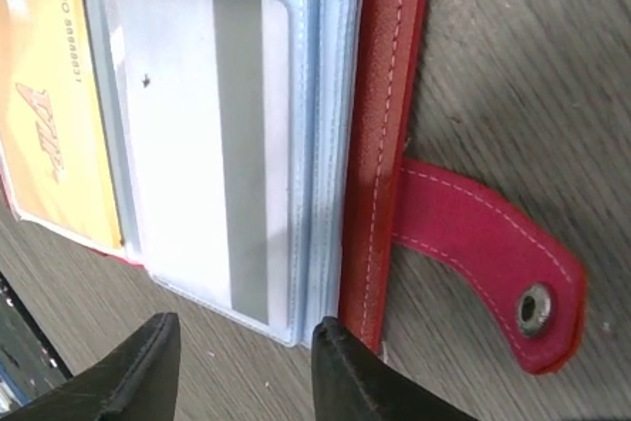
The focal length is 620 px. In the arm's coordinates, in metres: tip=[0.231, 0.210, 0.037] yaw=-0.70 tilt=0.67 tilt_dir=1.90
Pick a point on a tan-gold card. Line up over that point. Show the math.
Tan-gold card: pixel (24, 7)
Where the gripper would land: (275, 297)
Offset right in the picture ≈ -0.085 m
Offset up in the picture ≈ 0.063 m
Picture right, in the arm's axes = (cos(yaw), sin(yaw)) = (cos(-0.70), sin(-0.70)) = (0.765, -0.644)
Picture up, in the arm's axes = (-sin(yaw), cos(yaw)) = (0.644, 0.765)
Move = offset right * picture right + offset up * picture up = -0.085 * (0.765, -0.644) + 0.063 * (0.644, 0.765) = (-0.024, 0.103) m
Target = tip + move = (0.231, 0.210) + (-0.024, 0.103) = (0.207, 0.313) m
Distance to move = sqrt((-0.024)^2 + 0.103^2) = 0.106 m
Lined up already (within 0.02 m)? 0.106 >= 0.02, so no
